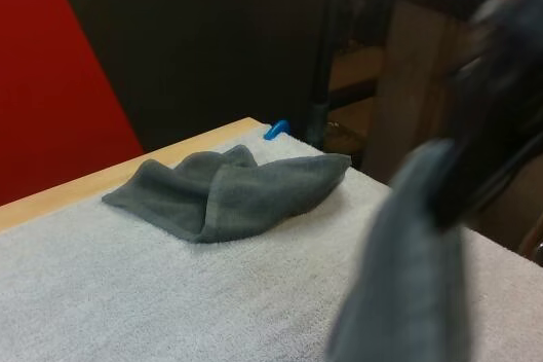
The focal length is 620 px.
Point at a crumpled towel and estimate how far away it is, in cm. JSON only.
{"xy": [222, 191], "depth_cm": 67.9}
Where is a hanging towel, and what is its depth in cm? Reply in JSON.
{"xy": [400, 314], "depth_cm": 29.9}
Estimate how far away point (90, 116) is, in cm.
119.6
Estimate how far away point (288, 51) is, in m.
1.465
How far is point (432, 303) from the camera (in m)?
0.296
